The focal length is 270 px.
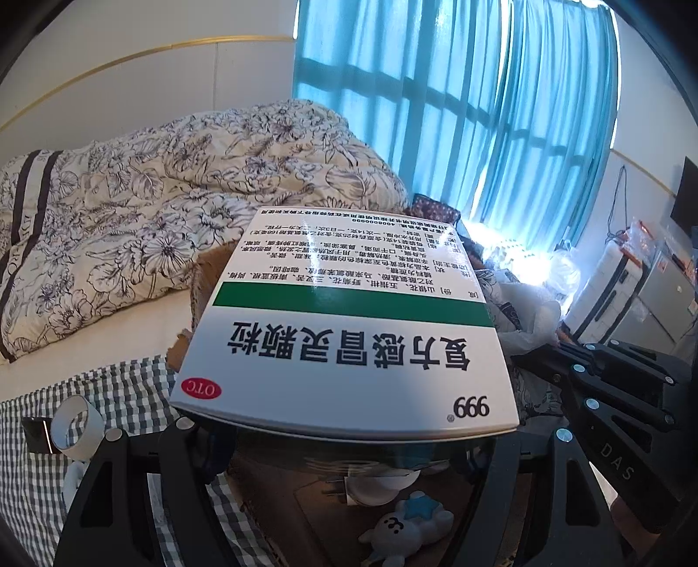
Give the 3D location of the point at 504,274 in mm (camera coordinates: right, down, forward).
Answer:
(98, -14, 136)

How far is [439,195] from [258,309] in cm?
211.2

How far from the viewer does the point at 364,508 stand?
0.18 metres

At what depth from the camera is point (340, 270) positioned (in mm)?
69

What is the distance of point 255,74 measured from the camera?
30.00 inches

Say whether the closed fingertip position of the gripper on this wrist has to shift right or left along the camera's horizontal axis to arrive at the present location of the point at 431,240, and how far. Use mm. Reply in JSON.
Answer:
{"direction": "right", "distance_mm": 30}

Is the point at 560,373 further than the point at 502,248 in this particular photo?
No

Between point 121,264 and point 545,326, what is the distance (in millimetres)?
492

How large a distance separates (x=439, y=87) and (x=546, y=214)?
114.9 centimetres

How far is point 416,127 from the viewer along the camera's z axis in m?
1.34

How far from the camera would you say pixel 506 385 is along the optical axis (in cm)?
5.0

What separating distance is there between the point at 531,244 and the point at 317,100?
1.77 m

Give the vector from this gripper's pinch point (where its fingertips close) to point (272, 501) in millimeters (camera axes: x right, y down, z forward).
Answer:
(-57, 141, 49)

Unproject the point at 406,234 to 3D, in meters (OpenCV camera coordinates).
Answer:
(0.022, -0.021, 0.082)

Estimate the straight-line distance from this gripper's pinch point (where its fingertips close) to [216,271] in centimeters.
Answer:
13.6

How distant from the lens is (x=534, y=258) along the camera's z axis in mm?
1384

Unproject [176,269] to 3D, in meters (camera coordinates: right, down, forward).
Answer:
(-0.242, -0.045, 0.348)

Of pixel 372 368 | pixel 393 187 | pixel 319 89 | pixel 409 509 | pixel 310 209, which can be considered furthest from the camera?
pixel 319 89

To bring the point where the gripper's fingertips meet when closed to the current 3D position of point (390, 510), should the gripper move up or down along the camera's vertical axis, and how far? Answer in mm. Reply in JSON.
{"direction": "down", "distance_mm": 148}

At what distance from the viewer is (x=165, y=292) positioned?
380 millimetres

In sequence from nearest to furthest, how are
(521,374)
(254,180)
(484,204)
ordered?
(521,374) → (254,180) → (484,204)

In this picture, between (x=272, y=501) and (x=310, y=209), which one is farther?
(x=272, y=501)

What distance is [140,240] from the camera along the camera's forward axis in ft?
1.12

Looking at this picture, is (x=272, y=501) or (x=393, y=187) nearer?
(x=272, y=501)

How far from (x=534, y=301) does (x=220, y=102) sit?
1.18 metres

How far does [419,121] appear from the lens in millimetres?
1314

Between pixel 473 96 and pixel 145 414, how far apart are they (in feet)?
7.17
